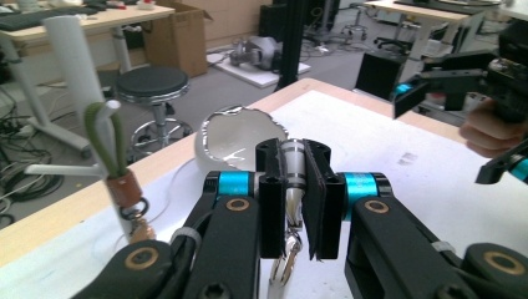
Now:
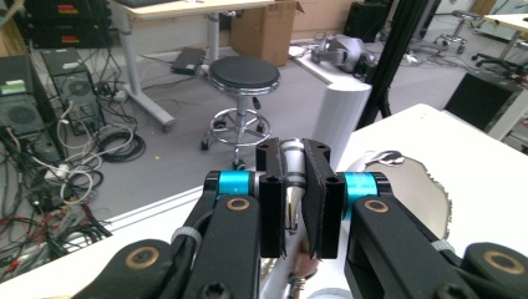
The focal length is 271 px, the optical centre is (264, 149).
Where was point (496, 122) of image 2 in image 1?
[395, 91]
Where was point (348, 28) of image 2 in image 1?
[262, 30]
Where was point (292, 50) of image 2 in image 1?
[210, 57]
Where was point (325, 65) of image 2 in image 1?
[245, 66]
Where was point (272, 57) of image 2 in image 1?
[191, 67]
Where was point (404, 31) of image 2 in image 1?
[295, 22]
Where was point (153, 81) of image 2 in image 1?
[66, 110]
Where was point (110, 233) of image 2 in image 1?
hidden
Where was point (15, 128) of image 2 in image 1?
out of view
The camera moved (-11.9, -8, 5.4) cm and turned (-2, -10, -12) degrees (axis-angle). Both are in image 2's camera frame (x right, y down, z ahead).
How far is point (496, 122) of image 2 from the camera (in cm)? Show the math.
Same point in image 1: (395, 91)
Lens distortion: small
Corrected for the turn = (395, 91) rotated by (2, 10, 12) degrees = (472, 111)
Disparity in x = 472 − 496 = -24 px
Pixels from centre = 472 − 264 = 208 px
Depth = (focal length × move right − pixels from centre × move ahead) ÷ disparity = (271 × (-11.9) − 208 × 5.4) ÷ (-24) = (-3224.9 − 1123.2) ÷ (-24) = -4348.1 ÷ (-24) = 181.2 cm
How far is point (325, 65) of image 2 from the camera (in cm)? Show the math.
Same point in image 1: (245, 66)
Lens distortion: small
Corrected for the turn = (245, 66) rotated by (2, 10, 12) degrees = (311, 58)
Disparity in x = 311 − 325 = -14 px
Pixels from centre = 311 − 264 = 47 px
Depth = (focal length × move right − pixels from centre × move ahead) ÷ disparity = (271 × (-11.9) − 47 × 5.4) ÷ (-14) = (-3224.9 − 253.8) ÷ (-14) = -3478.7 ÷ (-14) = 248.5 cm
